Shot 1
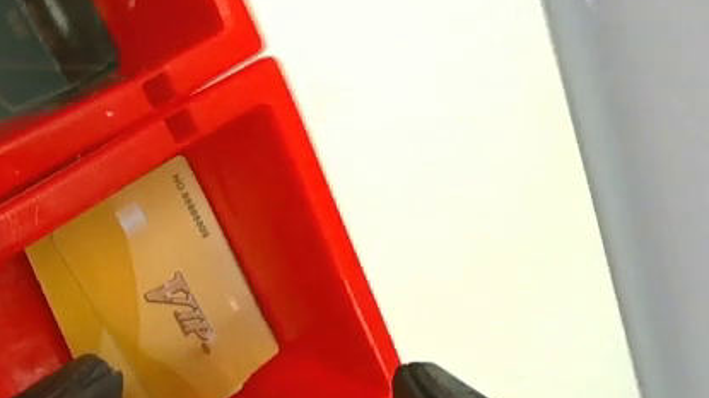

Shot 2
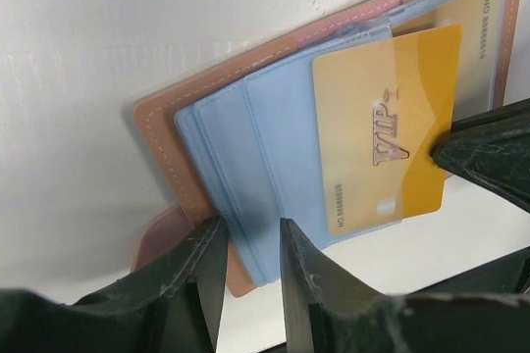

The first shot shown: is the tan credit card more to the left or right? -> left
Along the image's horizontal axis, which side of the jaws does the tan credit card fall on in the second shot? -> right
